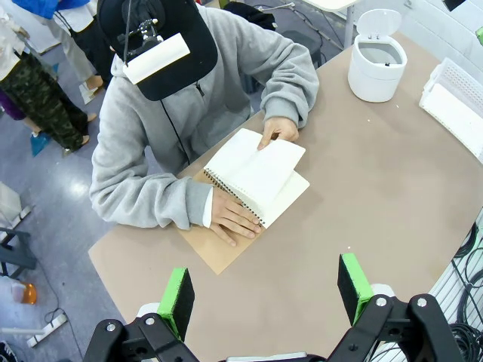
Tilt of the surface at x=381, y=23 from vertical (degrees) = 20
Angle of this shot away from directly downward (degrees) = 24
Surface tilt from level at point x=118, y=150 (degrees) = 48
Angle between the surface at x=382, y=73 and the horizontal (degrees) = 89
